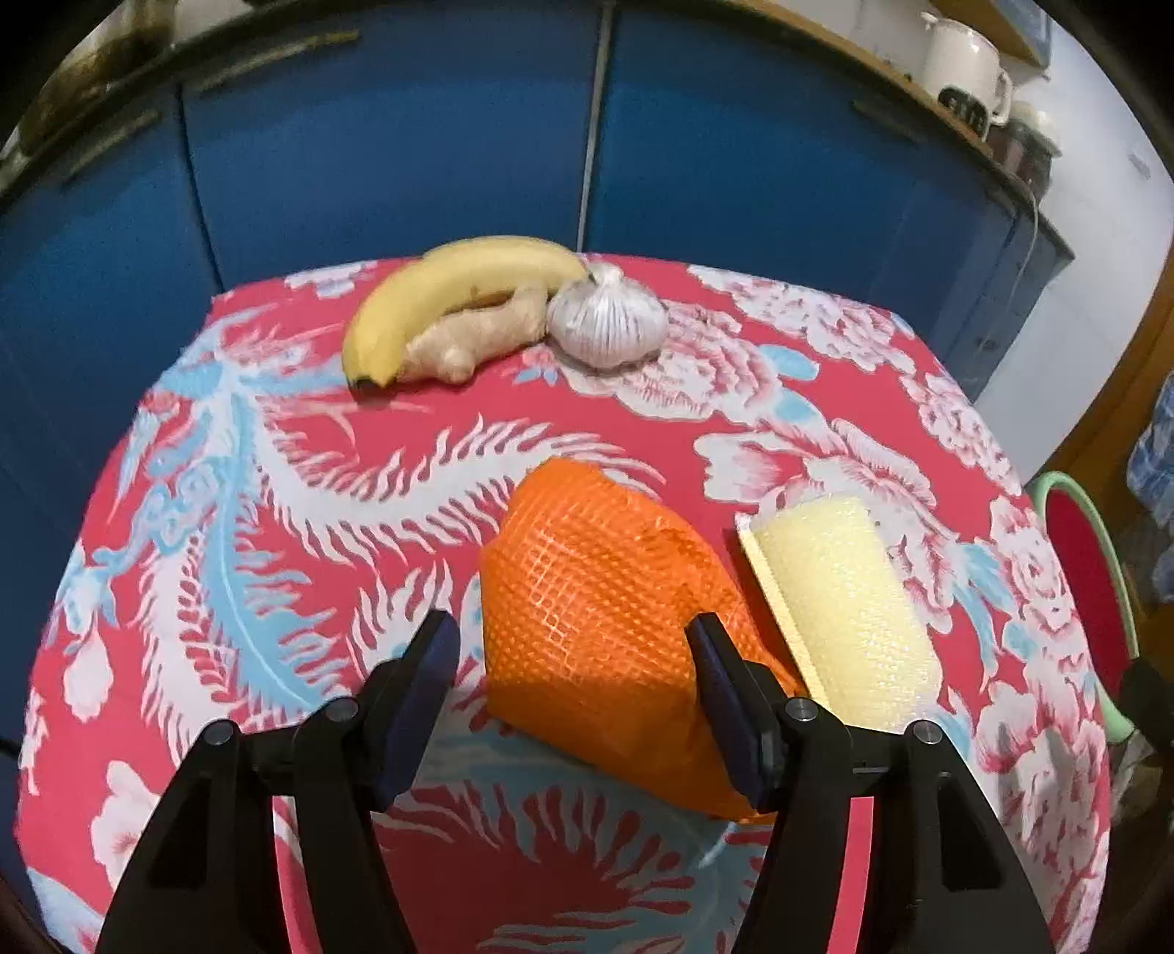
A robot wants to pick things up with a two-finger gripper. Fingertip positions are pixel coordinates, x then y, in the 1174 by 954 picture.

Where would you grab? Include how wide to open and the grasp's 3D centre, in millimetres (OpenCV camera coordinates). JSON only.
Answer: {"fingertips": [[556, 385], [671, 318]], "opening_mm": 87, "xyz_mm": [20, -72, 200]}

